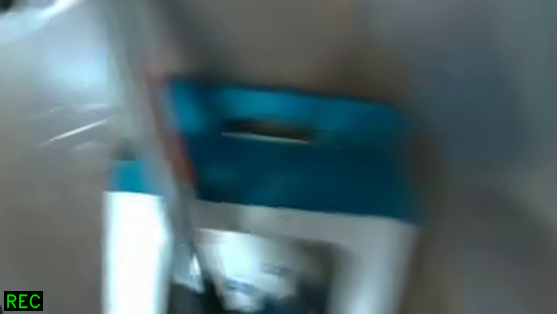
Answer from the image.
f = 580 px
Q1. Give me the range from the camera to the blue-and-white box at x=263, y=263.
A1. 14.6 cm

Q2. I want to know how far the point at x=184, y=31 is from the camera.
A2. 15.7 cm

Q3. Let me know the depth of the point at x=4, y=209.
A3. 17.2 cm

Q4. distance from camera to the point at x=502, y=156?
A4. 17.1 cm

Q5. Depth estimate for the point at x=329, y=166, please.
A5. 14.9 cm

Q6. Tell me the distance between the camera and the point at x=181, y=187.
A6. 14.5 cm

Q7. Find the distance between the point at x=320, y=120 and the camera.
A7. 15.3 cm

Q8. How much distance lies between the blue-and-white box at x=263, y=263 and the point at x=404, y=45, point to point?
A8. 7.1 cm

